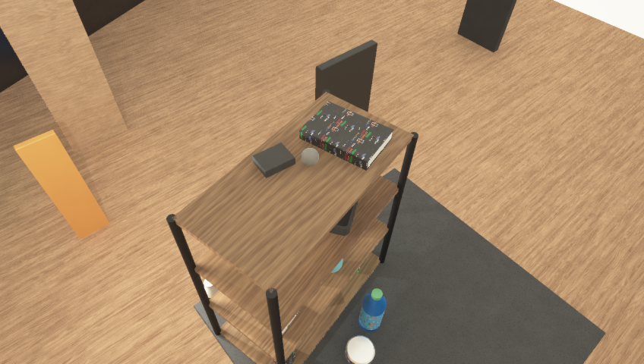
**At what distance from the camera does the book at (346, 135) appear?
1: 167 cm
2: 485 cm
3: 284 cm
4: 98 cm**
4

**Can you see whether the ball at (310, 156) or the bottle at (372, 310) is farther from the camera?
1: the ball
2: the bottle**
2

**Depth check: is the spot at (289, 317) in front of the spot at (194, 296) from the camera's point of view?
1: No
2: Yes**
2

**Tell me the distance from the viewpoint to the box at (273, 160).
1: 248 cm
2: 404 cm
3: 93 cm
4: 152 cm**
3

